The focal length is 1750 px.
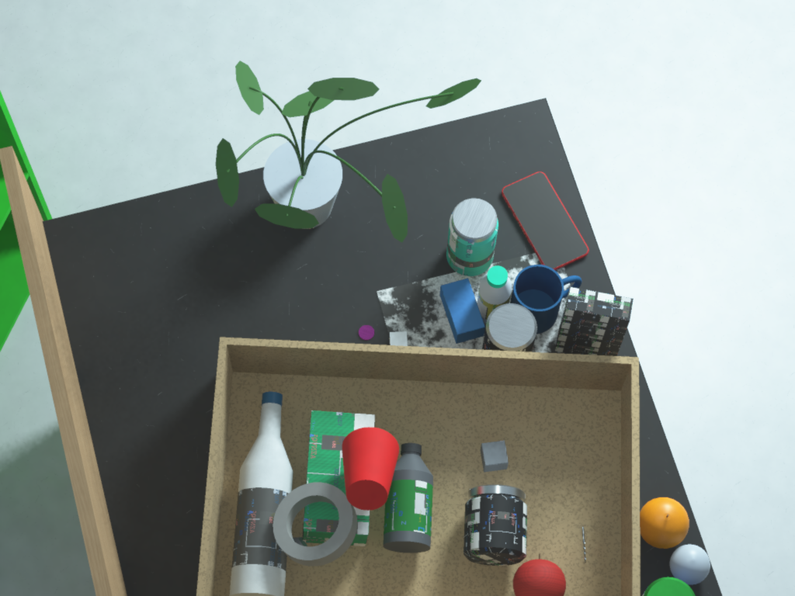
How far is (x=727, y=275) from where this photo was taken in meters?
3.614

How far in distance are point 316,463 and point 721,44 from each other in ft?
5.745

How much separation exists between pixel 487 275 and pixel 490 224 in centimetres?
8.0

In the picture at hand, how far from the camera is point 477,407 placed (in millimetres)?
2598

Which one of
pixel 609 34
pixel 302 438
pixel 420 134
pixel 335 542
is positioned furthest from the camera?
pixel 609 34

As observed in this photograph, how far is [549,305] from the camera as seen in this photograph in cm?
265.9

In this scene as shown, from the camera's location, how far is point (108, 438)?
101.45 inches

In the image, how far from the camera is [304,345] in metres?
2.507

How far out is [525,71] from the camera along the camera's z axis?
149.22 inches

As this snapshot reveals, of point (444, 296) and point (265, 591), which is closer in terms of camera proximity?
point (265, 591)

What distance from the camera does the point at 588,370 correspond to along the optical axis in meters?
2.536

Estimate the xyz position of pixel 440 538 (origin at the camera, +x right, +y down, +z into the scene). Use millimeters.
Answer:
(62, 346, 2523)

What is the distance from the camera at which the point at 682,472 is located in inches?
135.98

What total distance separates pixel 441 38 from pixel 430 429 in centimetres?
144.9

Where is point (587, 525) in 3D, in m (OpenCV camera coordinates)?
(0.274, 0.329, 2.533)

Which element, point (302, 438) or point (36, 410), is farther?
point (36, 410)

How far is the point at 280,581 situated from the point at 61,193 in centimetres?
147.4

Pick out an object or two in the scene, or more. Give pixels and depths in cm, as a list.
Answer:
- cube (494, 456): 253.4 cm
- mug (542, 293): 266.6 cm
